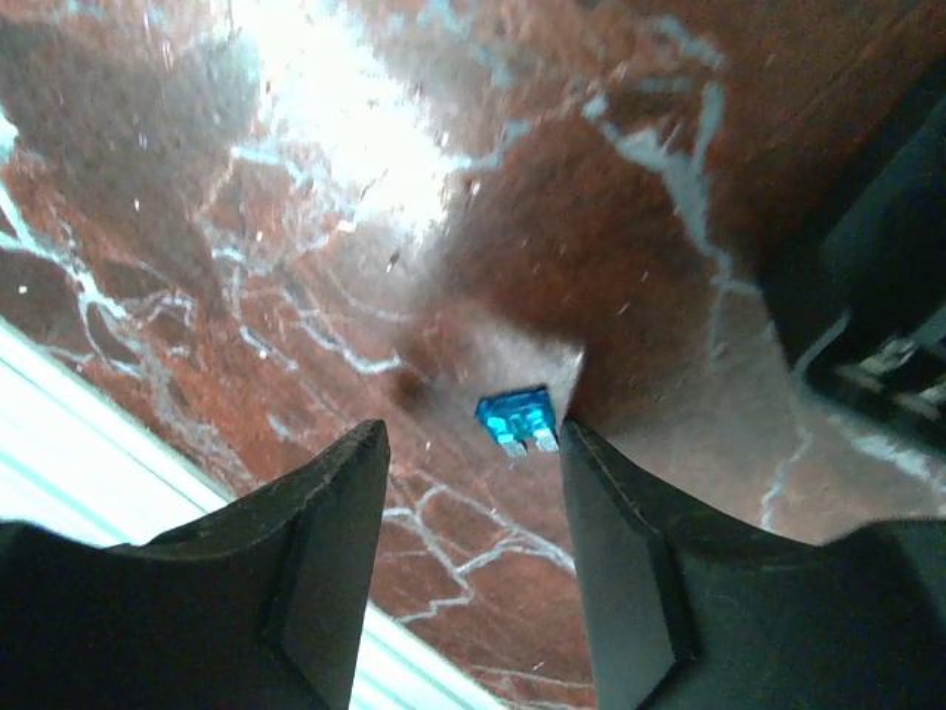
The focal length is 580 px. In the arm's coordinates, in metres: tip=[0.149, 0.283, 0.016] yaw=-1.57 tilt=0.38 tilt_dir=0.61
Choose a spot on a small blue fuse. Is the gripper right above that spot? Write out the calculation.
Small blue fuse: at (516, 417)
Going straight down, the gripper lands at: (461, 414)
Error right in the picture: about 0.016 m
Error up in the picture: about 0.005 m
Picture right, in the arm's axes = (cos(yaw), sin(yaw)) = (cos(-1.57), sin(-1.57)) = (0.001, -1.000)
Picture up, in the arm's axes = (-sin(yaw), cos(yaw)) = (1.000, 0.001)
Move = error right * picture right + error up * picture up = 0.016 * (0.001, -1.000) + 0.005 * (1.000, 0.001) = (0.005, -0.016) m
Goal = tip + move = (0.149, 0.283) + (0.005, -0.016) = (0.154, 0.267) m
Length of the move = sqrt(0.005^2 + (-0.016)^2) = 0.017 m
Lined up (within 0.02 m)? 0.017 < 0.02, so yes
